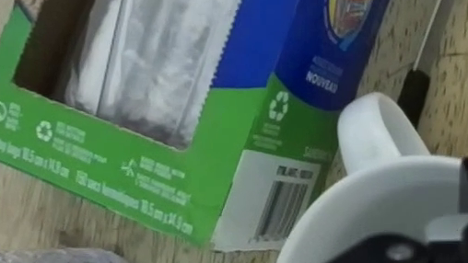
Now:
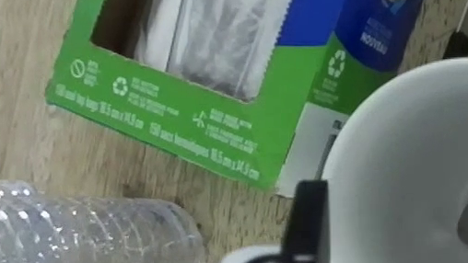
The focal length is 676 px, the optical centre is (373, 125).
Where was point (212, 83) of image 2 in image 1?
[146, 126]
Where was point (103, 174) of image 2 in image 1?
[38, 219]
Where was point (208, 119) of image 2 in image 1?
[138, 167]
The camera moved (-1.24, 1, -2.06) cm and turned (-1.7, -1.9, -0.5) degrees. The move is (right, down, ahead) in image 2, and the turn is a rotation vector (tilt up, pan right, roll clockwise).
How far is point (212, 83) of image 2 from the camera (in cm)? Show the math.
In image 1: (146, 126)
Lens distortion: small
Without the rotation = (146, 126) rotated by (1.7, 1.9, 0.5) degrees = (171, 104)
Parallax in x = 171 - 212 = -41 px
Pixels from centre = 171 - 373 = -202 px
Depth = (focal length * move right - pixels from centre * move ahead) / parallax = (676 * (-1.24) - (-202) * (-2.06)) / (-41) = (-838.24 - 416.12) / (-41) = -1254.36 / (-41) = 30.6 cm
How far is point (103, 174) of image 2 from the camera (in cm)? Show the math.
In image 1: (38, 219)
Lens distortion: small
Without the rotation = (38, 219) rotated by (1.7, 1.9, 0.5) degrees = (66, 195)
Parallax in x = 66 - 103 = -37 px
Pixels from centre = 66 - 373 = -307 px
Depth = (focal length * move right - pixels from centre * move ahead) / parallax = (676 * (-1.24) - (-307) * (-2.06)) / (-37) = (-838.24 - 632.42) / (-37) = -1470.66 / (-37) = 39.7 cm
